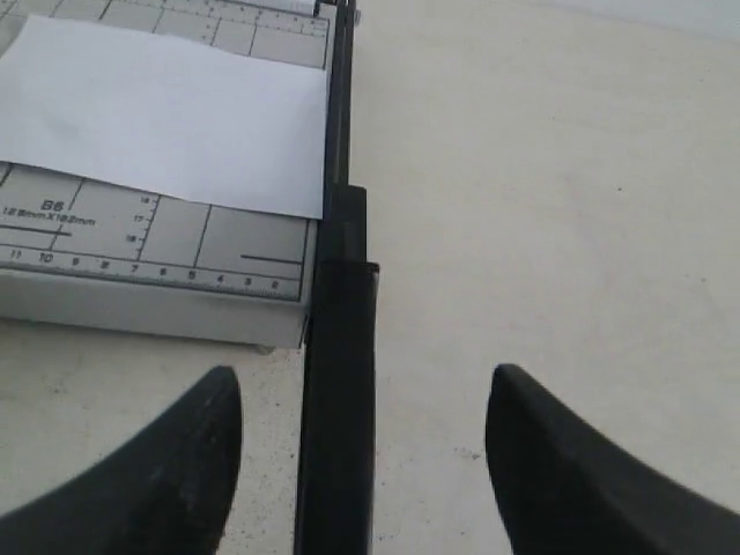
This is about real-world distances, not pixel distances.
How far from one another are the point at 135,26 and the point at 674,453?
32.8 cm

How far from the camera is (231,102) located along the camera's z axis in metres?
0.275

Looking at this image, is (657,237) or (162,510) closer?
(162,510)

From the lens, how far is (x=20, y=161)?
22.8 cm

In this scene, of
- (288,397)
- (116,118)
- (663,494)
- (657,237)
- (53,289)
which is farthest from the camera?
(657,237)

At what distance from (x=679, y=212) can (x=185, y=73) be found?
28.7 cm

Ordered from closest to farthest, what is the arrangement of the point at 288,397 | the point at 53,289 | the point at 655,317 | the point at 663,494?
the point at 663,494 → the point at 53,289 → the point at 288,397 → the point at 655,317

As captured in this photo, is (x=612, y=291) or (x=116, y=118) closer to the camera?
(x=116, y=118)

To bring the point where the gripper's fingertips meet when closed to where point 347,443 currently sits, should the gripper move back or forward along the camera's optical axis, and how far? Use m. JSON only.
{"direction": "forward", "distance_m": 0.028}

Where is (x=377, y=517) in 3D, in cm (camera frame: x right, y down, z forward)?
(0.3, 9.4, 20.5)

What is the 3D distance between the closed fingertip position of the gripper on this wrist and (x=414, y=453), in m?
0.112

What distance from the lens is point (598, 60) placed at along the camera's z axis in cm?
44.0

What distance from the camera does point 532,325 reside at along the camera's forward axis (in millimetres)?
269

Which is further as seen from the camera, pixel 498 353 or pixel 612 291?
pixel 612 291

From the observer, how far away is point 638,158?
14.41 inches

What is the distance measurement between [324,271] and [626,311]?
6.96 inches

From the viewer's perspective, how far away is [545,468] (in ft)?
0.289

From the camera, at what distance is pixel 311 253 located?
0.742 ft

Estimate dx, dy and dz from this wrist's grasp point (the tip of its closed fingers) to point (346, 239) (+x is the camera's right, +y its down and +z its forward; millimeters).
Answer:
(-7, -37, 82)

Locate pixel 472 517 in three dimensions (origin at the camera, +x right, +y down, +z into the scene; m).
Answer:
(0.038, 0.096, 0.210)

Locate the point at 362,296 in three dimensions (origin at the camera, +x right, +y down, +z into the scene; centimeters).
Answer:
(-0.2, 1.3, 17.8)

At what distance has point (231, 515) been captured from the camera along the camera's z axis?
19.7 cm

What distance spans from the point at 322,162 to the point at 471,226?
9.2cm

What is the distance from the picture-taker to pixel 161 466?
7.9 centimetres

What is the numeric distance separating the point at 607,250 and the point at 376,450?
0.567 feet

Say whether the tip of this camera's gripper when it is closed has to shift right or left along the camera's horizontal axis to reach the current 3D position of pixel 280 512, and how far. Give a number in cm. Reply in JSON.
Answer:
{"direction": "left", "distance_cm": 3.0}

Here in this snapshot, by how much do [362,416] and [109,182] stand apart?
146mm
